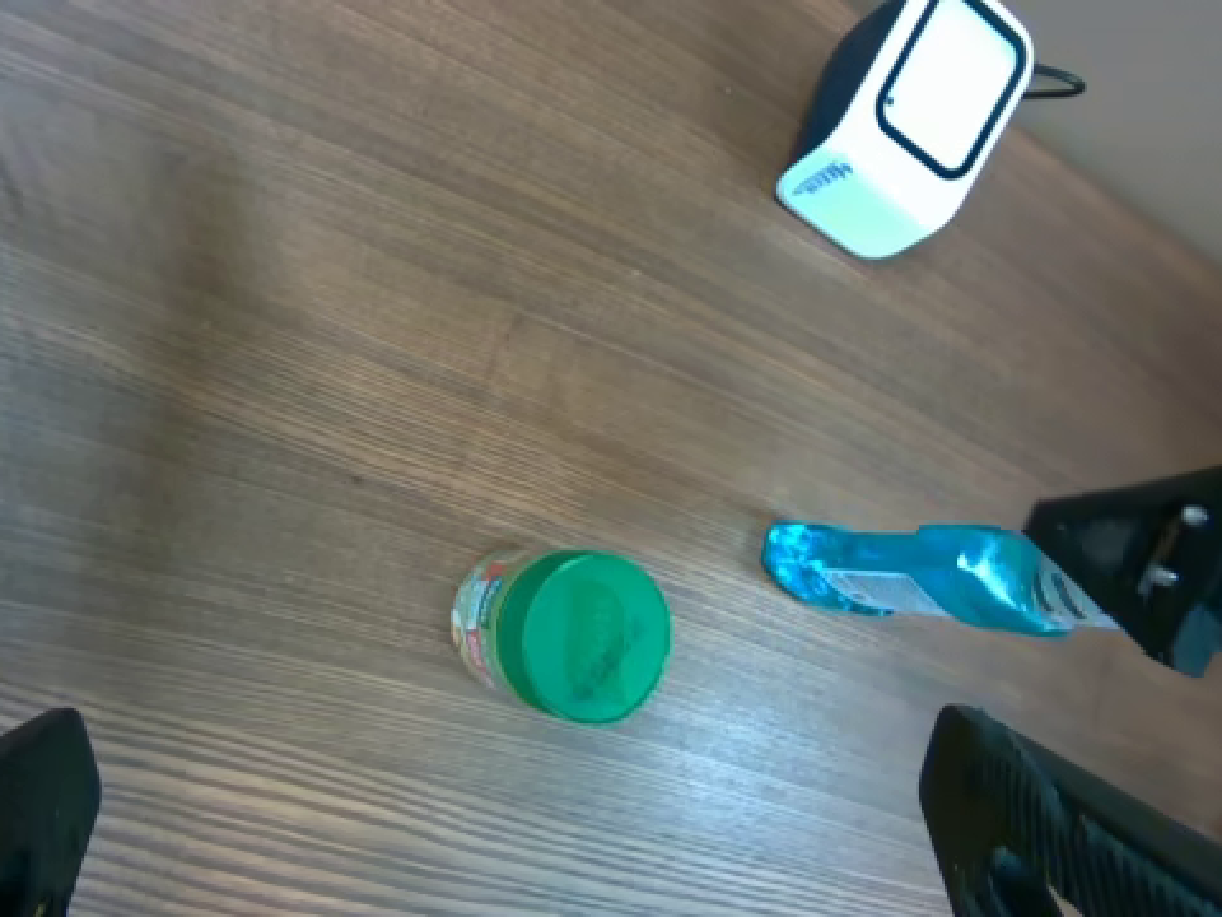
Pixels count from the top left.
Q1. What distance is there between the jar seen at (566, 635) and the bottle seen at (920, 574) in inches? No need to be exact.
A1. 6 inches.

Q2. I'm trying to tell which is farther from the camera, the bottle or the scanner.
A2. The scanner.

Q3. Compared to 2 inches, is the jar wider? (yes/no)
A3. Yes.

